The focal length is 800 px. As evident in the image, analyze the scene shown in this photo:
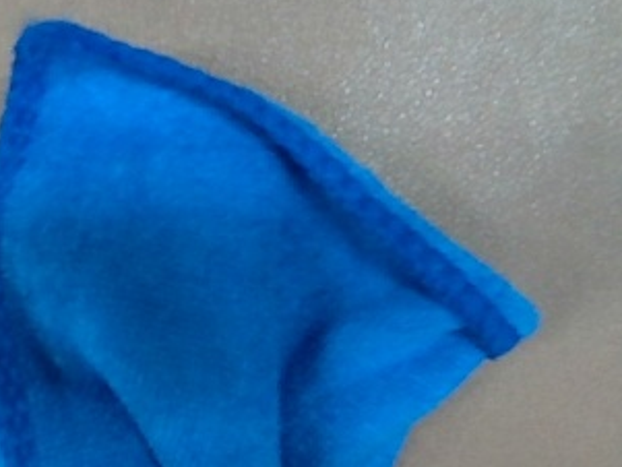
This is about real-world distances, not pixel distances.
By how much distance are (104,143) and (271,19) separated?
0.04m

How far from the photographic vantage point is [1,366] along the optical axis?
12.4 cm

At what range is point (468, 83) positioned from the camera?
14.3cm

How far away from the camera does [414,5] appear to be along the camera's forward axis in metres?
0.14

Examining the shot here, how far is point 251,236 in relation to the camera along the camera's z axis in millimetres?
127

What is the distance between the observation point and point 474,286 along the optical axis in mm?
131

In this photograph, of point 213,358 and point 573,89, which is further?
point 573,89

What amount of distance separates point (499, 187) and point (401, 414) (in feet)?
0.14

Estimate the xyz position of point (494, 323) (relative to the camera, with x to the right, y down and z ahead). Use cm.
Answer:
(3.0, 1.5, 13.4)

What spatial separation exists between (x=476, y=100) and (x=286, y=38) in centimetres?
3.4

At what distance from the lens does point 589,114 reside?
145 millimetres

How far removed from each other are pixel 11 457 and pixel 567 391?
0.10m

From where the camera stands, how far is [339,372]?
0.13m

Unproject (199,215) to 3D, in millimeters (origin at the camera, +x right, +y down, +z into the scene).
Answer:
(-17, -3, 125)

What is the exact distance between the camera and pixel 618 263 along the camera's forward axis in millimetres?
147

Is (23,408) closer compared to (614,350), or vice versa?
(23,408)

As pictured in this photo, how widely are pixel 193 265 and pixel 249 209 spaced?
0.01 m

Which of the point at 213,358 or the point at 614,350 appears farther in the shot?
the point at 614,350

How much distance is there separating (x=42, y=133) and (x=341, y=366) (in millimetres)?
62

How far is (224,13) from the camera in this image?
139 millimetres

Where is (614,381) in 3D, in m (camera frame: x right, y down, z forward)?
(0.055, 0.027, 0.148)
